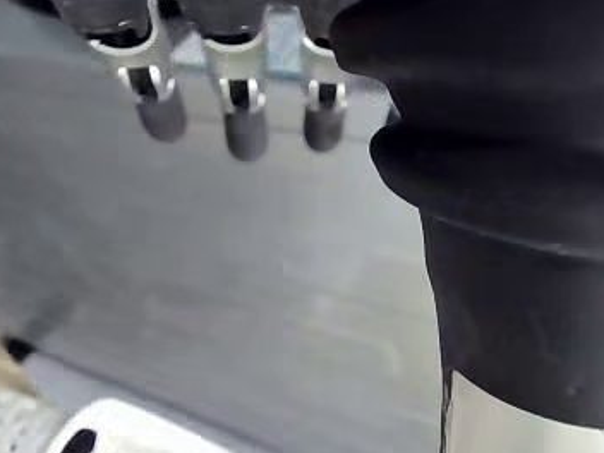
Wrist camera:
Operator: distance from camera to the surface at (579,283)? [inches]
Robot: Somewhere near 2.4in.
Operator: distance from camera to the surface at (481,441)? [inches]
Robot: Somewhere near 3.2in.
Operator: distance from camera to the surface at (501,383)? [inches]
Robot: Somewhere near 2.9in.
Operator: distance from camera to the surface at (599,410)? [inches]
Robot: Somewhere near 2.7in.
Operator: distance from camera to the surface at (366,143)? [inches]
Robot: Somewhere near 11.1in.
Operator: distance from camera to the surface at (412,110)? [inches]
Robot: Somewhere near 2.6in.
